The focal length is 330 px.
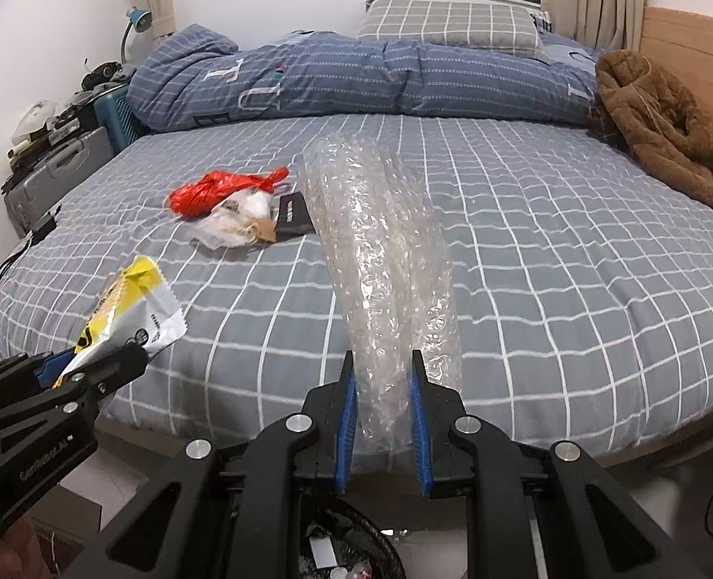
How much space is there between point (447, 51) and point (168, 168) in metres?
0.794

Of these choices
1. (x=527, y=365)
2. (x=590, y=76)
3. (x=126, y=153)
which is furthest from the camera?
(x=126, y=153)

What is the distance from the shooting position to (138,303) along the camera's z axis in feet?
0.498

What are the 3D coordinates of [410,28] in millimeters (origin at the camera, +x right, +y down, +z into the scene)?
(151, -843, 797)

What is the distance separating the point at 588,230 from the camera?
34.6cm

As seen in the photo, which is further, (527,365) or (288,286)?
(288,286)

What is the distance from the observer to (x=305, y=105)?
0.822 metres

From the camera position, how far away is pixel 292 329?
261 millimetres

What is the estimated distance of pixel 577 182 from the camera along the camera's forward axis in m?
0.439

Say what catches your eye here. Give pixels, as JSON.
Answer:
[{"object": "clear bubble-wrap roll", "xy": [384, 276]}]

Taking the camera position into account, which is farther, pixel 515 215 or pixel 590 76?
pixel 590 76

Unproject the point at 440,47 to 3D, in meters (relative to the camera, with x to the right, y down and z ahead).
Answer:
(0.221, -0.682, 0.712)

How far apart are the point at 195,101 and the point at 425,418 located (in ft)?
3.806

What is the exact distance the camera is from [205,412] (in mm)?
235

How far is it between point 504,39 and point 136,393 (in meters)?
1.147

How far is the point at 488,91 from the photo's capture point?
2.345 ft

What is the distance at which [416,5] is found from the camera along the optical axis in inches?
32.52

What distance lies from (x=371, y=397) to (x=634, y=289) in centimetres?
32.9
